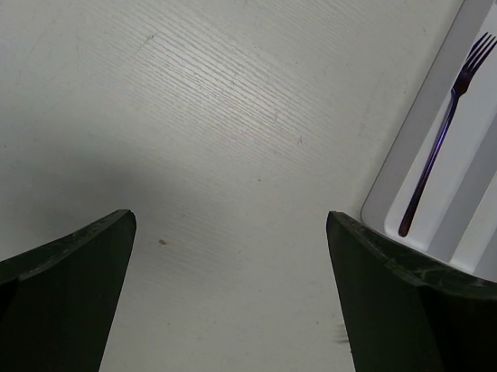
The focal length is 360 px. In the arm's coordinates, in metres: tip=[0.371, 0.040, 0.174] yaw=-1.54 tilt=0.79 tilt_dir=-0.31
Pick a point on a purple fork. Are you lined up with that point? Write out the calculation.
Purple fork: pixel (438, 150)
Where the gripper would land, going straight down: (177, 172)
Gap right in the image ≈ 0.266 m
Gap up in the image ≈ 0.014 m
Image right, in the arm's axes = (cos(yaw), sin(yaw)) = (cos(-1.54), sin(-1.54)) = (0.031, -1.000)
Image up, in the arm's axes = (-sin(yaw), cos(yaw)) = (1.000, 0.031)
Move = gap right * image right + gap up * image up = 0.266 * (0.031, -1.000) + 0.014 * (1.000, 0.031) = (0.022, -0.266) m
New position = tip + move = (0.371, 0.040) + (0.022, -0.266) = (0.393, -0.226) m
Length of the move = sqrt(0.022^2 + (-0.266)^2) = 0.267 m
Lined up (within 0.02 m)? 0.267 >= 0.02, so no
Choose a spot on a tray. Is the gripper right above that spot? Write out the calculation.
Tray: pixel (419, 108)
Where the gripper would land, going straight down: (177, 172)
Gap right in the image ≈ 0.236 m
Gap up in the image ≈ 0.056 m
Image right, in the arm's axes = (cos(yaw), sin(yaw)) = (cos(-1.54), sin(-1.54)) = (0.031, -1.000)
Image up, in the arm's axes = (-sin(yaw), cos(yaw)) = (1.000, 0.031)
Move = gap right * image right + gap up * image up = 0.236 * (0.031, -1.000) + 0.056 * (1.000, 0.031) = (0.063, -0.234) m
New position = tip + move = (0.371, 0.040) + (0.063, -0.234) = (0.434, -0.194) m
Length of the move = sqrt(0.063^2 + (-0.234)^2) = 0.242 m
Lined up (within 0.02 m)? 0.242 >= 0.02, so no
